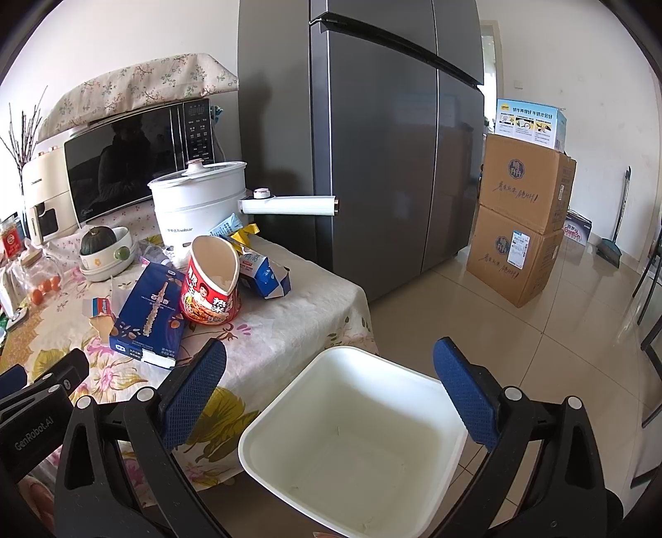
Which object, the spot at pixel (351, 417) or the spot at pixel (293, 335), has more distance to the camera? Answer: The spot at pixel (351, 417).
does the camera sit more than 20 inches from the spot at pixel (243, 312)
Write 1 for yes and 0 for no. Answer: 0
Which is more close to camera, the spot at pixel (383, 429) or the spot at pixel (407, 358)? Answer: The spot at pixel (383, 429).
